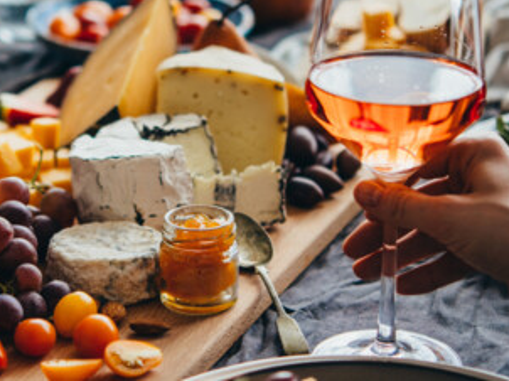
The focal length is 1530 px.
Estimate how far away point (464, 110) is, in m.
0.708
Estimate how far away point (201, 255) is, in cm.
80.1
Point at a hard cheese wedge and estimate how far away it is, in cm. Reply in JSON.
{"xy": [122, 68], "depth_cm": 96.7}
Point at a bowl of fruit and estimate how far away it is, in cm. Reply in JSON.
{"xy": [115, 4], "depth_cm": 122.0}
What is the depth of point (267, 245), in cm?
86.3
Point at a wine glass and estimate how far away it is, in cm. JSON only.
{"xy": [396, 63], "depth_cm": 73.0}
